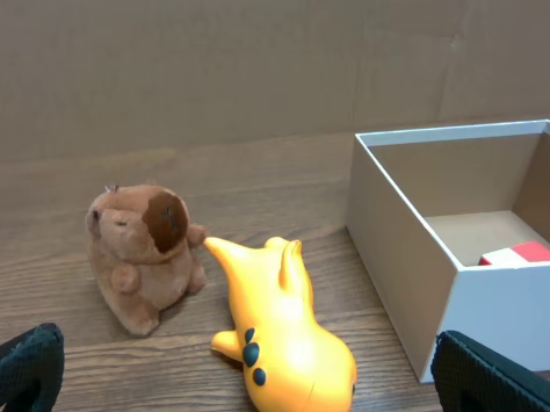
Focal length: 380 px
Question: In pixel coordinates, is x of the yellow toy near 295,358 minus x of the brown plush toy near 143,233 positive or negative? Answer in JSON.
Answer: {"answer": "positive"}

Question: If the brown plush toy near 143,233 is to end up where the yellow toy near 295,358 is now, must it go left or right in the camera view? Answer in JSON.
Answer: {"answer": "right"}

